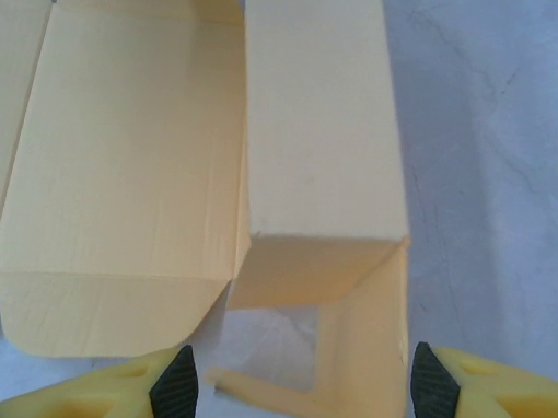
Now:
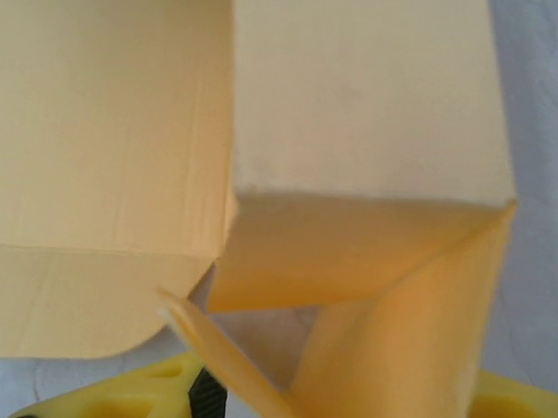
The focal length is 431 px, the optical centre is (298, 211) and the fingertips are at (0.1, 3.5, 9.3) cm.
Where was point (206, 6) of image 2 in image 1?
[216, 85]
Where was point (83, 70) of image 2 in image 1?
[124, 137]
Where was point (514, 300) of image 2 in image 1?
[465, 309]
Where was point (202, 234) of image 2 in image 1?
[218, 261]
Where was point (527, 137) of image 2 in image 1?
[474, 179]
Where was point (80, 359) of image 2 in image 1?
[128, 357]
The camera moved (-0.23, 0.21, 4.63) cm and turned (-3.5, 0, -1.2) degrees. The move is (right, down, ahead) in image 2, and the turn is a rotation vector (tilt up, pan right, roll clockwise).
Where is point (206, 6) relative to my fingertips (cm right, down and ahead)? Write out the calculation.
Match in image 1: (216, 85)
Lens distortion: small
Corrected for the turn = (216, 85) rotated by (3.5, 0, 1.2) degrees = (217, 54)
Parallax in y = 54 − 6 = 48 px
Pixels from centre = 54 − 211 = -157 px
Depth = (focal length × move down − pixels from centre × move ahead) / parallax = (431 × 0.21 − (-157) × 4.63) / 48 = (90.51 − (-726.91)) / 48 = 817.42 / 48 = 17.0 cm
Right of the camera = (x − centre x) × depth / focal length = (206 − 298) × 17.0 / 431 = -3.6 cm
Down from the camera = (y − centre y) × depth / focal length = (6 − 211) × 17.0 / 431 = -8.1 cm
Offset = (right, down, depth) − fingertips = (-3.6, -8.1, 17.0) − (0.1, 3.5, 9.3) = (-3.7, -11.6, 7.7) cm
Would closing now pinch that exact spot? no
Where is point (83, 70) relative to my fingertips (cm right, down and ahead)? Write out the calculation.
Match in image 1: (124, 137)
Lens distortion: small
Corrected for the turn = (124, 137) rotated by (3.5, 0, 1.2) degrees = (124, 106)
Parallax in x = 124 − 83 = 41 px
Pixels from centre = 124 − 298 = -174 px
Depth = (focal length × move right − pixels from centre × move ahead) / parallax = (431 × (-0.23) − (-174) × 4.63) / 41 = (-99.13 − (-805.62)) / 41 = 706.49 / 41 = 17.2 cm
Right of the camera = (x − centre x) × depth / focal length = (83 − 298) × 17.2 / 431 = -8.6 cm
Down from the camera = (y − centre y) × depth / focal length = (70 − 211) × 17.2 / 431 = -5.6 cm
Offset = (right, down, depth) − fingertips = (-8.6, -5.6, 17.2) − (0.1, 3.5, 9.3) = (-8.7, -9.1, 7.9) cm
Would closing now pinch that exact spot? no
